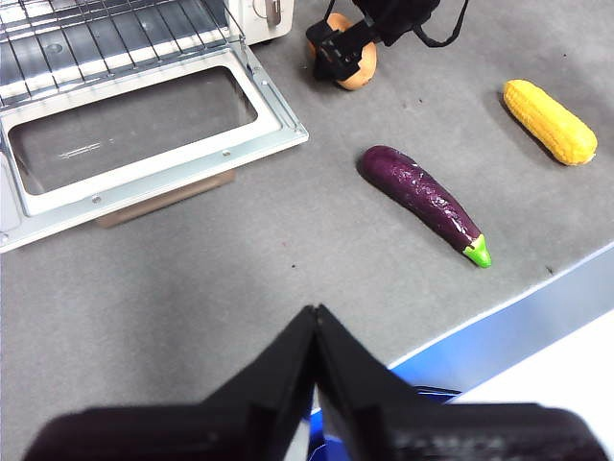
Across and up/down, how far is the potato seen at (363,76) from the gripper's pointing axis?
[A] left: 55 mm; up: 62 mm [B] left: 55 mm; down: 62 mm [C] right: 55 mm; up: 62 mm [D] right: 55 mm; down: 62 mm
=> [C]
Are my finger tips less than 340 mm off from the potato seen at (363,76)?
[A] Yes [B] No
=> [B]
